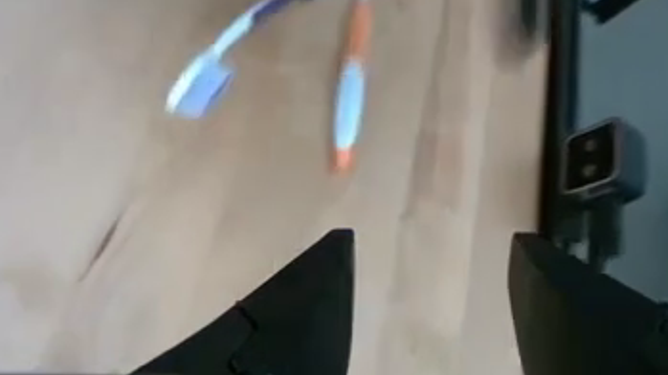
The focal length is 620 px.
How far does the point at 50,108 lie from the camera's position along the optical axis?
28.1 centimetres

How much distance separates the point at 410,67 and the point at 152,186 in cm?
17.6

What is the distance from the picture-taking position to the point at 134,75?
0.303 m

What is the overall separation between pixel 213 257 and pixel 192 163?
46mm

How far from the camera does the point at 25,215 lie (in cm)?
26.3

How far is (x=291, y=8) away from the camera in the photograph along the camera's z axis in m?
0.357

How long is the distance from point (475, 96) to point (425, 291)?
5.47 inches

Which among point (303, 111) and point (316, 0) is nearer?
point (303, 111)

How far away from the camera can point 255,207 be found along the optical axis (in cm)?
30.7

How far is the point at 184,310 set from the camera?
0.907 feet

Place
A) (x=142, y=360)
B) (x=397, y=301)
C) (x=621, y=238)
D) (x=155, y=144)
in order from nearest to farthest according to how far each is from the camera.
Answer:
1. (x=142, y=360)
2. (x=155, y=144)
3. (x=397, y=301)
4. (x=621, y=238)

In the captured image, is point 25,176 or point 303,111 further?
point 303,111

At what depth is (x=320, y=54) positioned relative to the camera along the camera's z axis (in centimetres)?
35.5

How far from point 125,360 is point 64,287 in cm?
3.9

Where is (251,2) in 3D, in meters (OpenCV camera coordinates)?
(-0.046, -0.104, 0.347)

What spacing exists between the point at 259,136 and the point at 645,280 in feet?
5.107

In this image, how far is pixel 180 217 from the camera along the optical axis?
0.290 metres

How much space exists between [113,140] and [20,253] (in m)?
0.062

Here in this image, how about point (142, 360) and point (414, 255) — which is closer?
point (142, 360)

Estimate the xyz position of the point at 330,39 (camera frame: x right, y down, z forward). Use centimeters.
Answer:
(-0.2, -8.8, 36.1)

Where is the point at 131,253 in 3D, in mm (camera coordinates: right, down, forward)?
(-87, 28, 275)

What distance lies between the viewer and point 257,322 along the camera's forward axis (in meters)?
0.072

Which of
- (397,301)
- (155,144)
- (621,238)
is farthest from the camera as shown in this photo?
(621,238)
